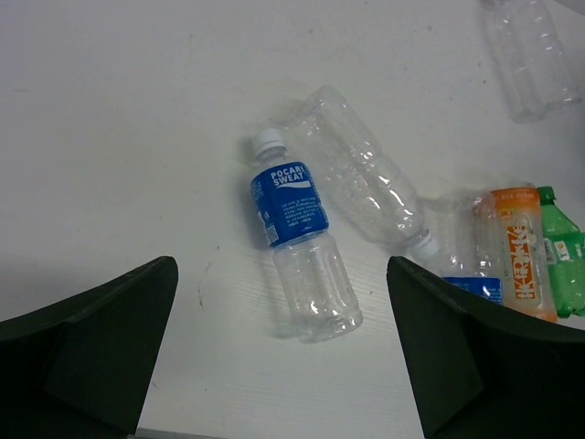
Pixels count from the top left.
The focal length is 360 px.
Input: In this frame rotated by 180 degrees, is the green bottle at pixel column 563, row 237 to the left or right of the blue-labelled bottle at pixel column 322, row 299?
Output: left
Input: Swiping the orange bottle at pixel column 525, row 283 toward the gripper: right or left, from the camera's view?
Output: left
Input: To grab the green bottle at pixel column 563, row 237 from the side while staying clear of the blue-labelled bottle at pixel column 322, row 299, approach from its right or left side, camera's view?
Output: right
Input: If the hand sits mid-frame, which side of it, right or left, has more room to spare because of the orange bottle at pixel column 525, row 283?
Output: left
